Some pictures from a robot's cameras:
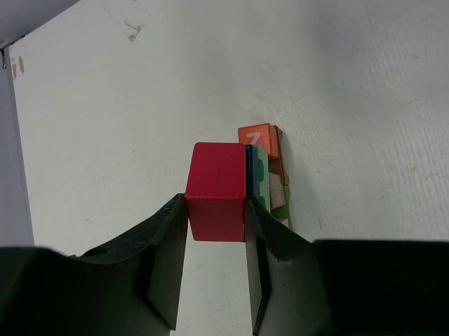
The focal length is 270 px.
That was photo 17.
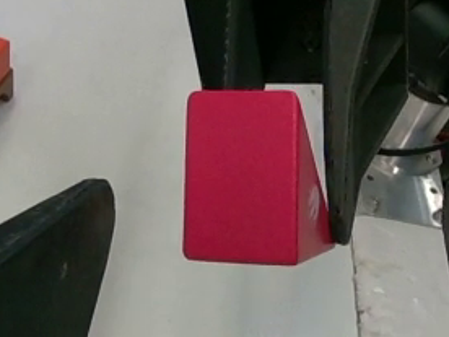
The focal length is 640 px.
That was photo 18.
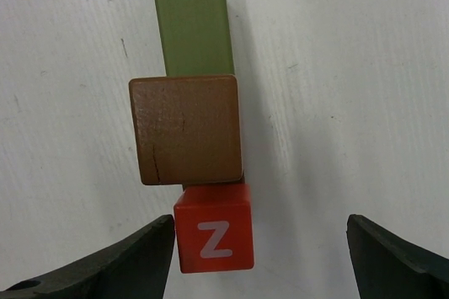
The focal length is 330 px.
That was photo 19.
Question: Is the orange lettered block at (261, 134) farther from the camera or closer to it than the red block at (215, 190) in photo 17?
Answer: farther

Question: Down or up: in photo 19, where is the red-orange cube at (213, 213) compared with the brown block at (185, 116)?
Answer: down

